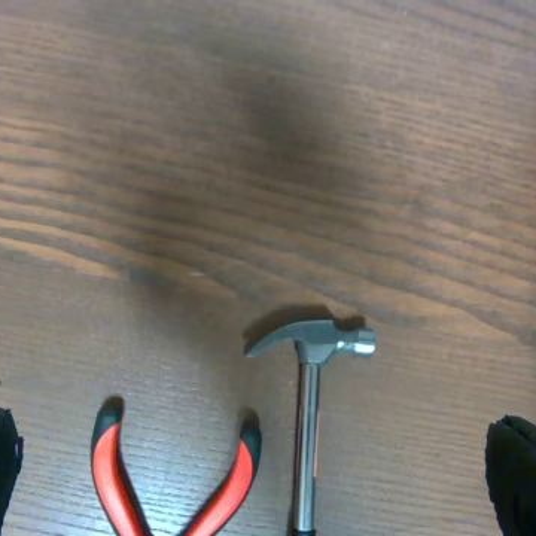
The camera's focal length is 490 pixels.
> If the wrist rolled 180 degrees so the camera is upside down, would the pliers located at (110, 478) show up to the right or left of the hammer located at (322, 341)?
right
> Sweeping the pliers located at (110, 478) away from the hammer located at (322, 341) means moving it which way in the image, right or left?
left
